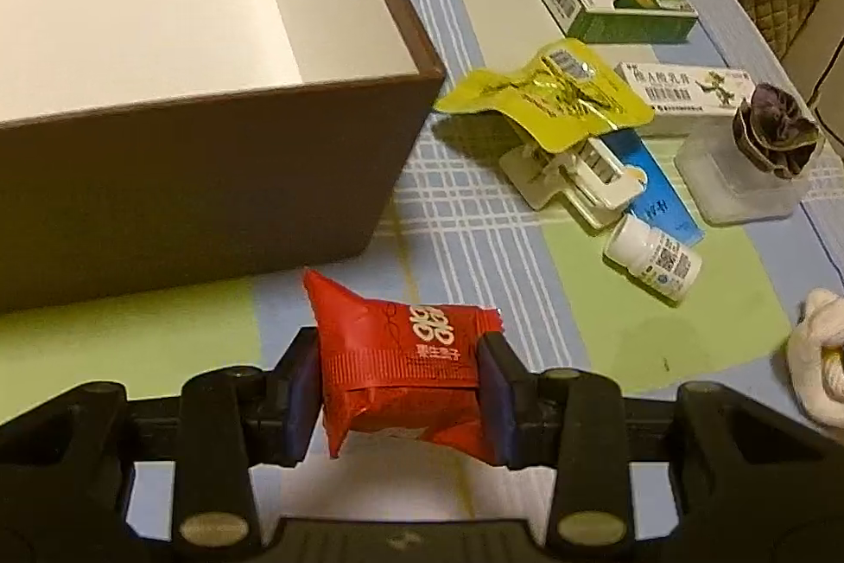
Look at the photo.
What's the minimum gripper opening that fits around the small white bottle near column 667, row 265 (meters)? 0.027 meters wide.
